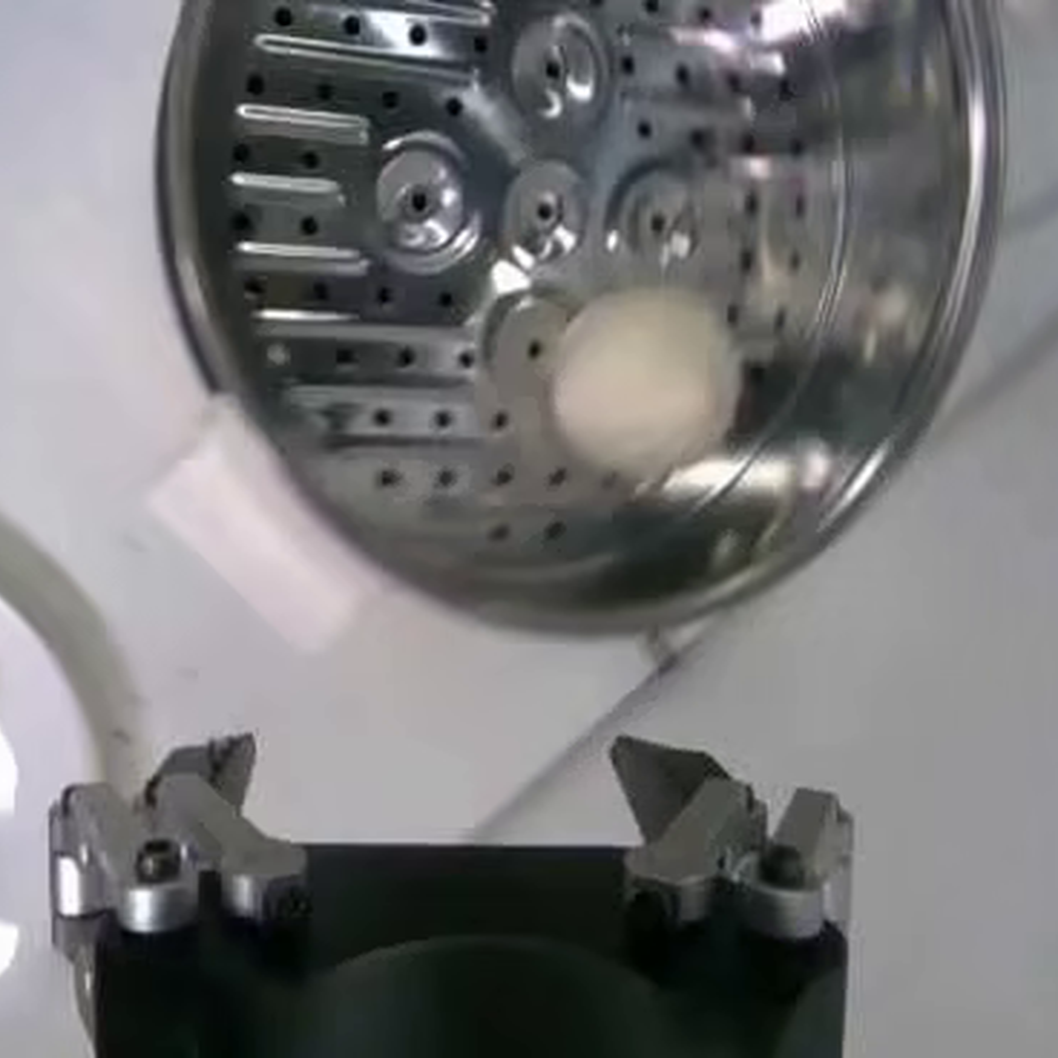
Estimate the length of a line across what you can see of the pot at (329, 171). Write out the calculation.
True span ≈ 28.5 cm
Edge pixels: (182, 317), (973, 317)
Apparent span = 973 − 182 = 791 px
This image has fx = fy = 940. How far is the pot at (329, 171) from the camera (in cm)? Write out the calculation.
Depth = focal length × true span ÷ apparent span = 940 × 28.5 ÷ 791 = 33.9 cm
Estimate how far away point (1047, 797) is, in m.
0.71
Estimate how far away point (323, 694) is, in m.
0.53
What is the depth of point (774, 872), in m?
0.15
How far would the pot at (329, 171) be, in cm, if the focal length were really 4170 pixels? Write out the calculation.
Depth = focal length × true span ÷ apparent span = 4170 × 28.5 ÷ 791 = 150.2 cm
